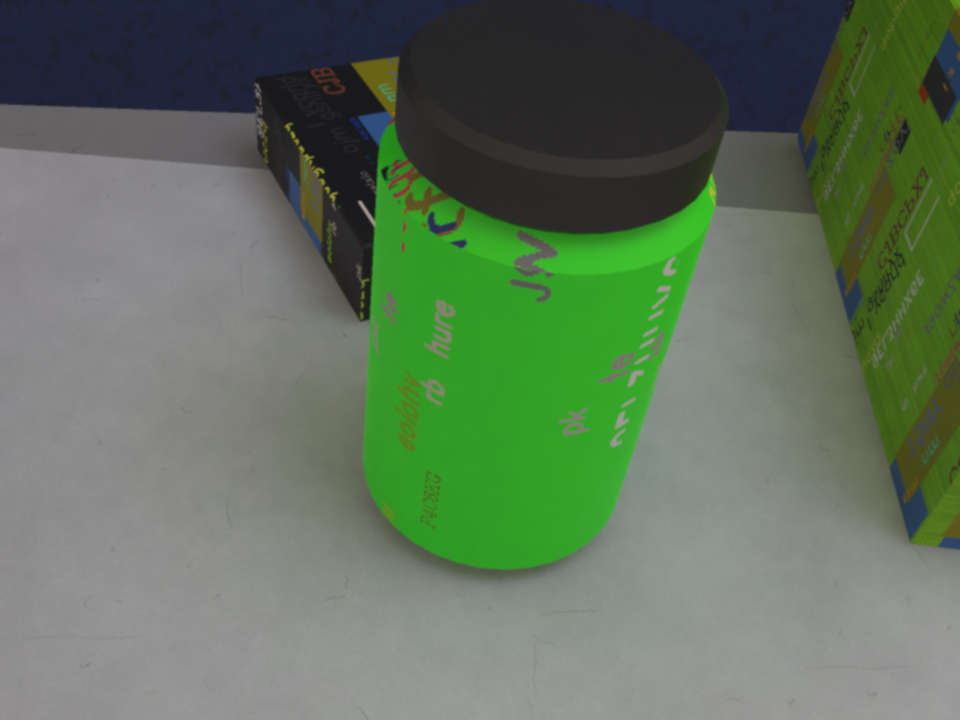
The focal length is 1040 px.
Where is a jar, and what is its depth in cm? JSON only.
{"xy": [529, 269], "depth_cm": 17.5}
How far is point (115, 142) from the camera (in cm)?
35.0
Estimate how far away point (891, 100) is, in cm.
31.1
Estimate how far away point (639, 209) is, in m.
0.172
